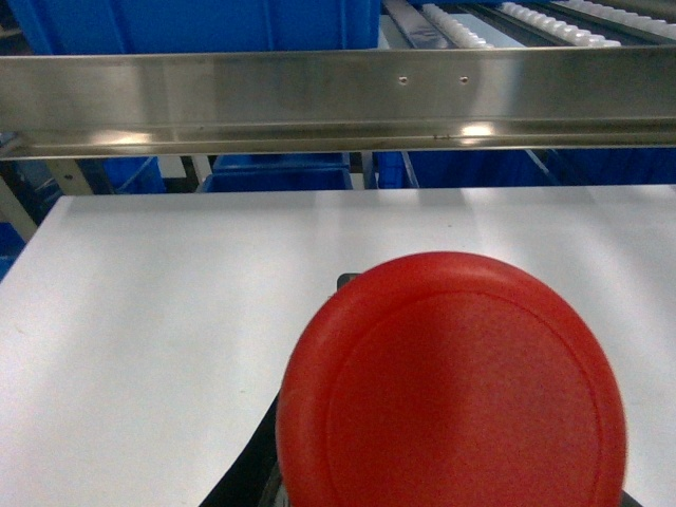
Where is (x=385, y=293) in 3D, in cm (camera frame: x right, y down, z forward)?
(0.6, 0.5, 6.9)

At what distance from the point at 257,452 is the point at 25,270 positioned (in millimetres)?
497

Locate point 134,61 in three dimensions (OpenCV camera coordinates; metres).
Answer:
(-0.186, -0.178, 0.376)

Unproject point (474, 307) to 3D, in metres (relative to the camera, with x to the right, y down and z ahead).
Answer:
(0.020, 0.007, 0.067)

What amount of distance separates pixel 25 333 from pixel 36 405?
8.4 cm

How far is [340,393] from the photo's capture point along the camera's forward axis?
0.067 metres

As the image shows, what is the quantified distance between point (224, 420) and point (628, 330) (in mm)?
353

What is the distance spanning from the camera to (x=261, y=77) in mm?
385

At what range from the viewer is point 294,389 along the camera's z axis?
2.66 inches

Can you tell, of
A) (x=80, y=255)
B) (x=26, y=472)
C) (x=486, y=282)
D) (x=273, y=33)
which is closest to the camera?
(x=486, y=282)

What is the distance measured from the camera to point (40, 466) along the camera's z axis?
1.032 feet

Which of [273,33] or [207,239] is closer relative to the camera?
[273,33]

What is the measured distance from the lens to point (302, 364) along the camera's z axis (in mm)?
69

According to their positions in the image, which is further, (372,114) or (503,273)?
(372,114)

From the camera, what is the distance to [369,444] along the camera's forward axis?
6.5 centimetres

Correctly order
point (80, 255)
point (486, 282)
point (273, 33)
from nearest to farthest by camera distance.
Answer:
point (486, 282), point (273, 33), point (80, 255)

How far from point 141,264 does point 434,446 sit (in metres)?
0.456

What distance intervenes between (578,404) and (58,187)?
85.2 centimetres

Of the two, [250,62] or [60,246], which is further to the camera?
[60,246]

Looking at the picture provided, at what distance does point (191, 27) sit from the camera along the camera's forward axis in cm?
38.1

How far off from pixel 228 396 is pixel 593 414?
1.063 feet

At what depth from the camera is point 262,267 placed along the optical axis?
446mm

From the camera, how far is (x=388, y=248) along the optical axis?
45.8 centimetres
